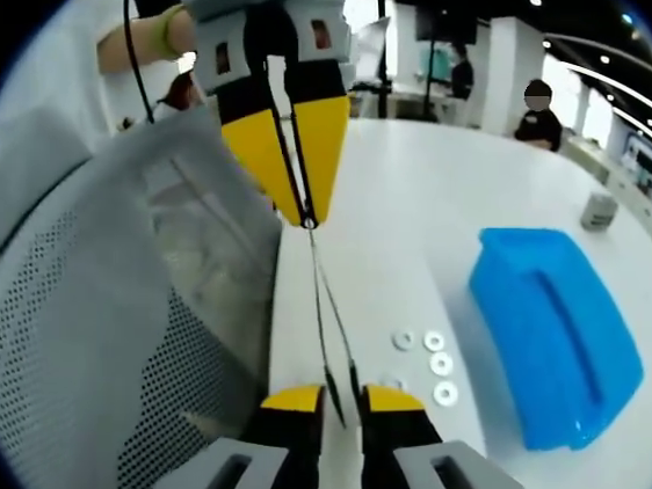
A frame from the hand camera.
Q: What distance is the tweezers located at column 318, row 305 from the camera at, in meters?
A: Approx. 0.177 m.
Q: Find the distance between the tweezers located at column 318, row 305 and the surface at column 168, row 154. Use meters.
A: Approx. 0.175 m.
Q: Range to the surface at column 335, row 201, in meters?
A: Approx. 0.293 m.
